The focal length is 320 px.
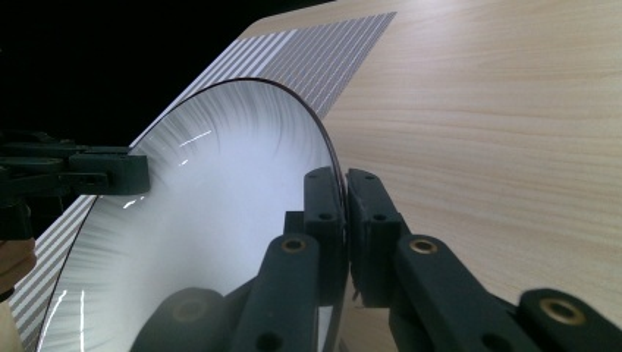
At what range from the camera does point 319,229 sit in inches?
2.99

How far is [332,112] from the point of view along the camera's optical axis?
28.3 cm

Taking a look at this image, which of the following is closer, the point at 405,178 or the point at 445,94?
the point at 405,178

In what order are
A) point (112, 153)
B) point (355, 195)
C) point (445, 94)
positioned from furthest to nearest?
point (445, 94) > point (112, 153) > point (355, 195)

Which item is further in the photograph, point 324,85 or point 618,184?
point 324,85

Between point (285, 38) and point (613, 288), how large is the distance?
1.402 feet

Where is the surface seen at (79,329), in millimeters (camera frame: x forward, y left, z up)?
(167, 122, -82)

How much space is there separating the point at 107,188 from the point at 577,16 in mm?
334

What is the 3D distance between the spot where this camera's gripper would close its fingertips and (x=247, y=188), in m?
0.07

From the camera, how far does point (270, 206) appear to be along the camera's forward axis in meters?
0.16

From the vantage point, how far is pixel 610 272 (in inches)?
5.01

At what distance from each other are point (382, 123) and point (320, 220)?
0.598ft

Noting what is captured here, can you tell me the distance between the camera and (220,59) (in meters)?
0.51

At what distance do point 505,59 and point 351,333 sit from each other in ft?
0.71

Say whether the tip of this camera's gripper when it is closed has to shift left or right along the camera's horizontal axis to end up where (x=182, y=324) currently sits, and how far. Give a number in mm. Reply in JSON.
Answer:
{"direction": "left", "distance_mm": 29}

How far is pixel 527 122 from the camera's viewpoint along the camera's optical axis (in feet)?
0.62

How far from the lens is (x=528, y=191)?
162 mm

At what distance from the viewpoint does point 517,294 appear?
136 mm

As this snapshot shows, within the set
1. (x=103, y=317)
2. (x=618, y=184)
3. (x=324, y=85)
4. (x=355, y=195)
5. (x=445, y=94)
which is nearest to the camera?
(x=355, y=195)

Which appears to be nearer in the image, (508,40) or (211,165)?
(211,165)

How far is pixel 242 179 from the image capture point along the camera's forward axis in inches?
6.89

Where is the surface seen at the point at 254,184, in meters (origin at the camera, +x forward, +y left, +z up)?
(0.170, 0.030, -0.005)

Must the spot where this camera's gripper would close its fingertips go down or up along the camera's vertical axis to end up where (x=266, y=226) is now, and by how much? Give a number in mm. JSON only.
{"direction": "down", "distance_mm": 20}

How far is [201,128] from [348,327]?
133mm

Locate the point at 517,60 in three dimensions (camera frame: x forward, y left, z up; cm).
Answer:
(22.4, -14.7, 8.1)

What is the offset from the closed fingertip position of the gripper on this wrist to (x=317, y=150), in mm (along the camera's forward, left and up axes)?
(20, 6, 17)

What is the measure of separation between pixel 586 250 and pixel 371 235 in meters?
0.12
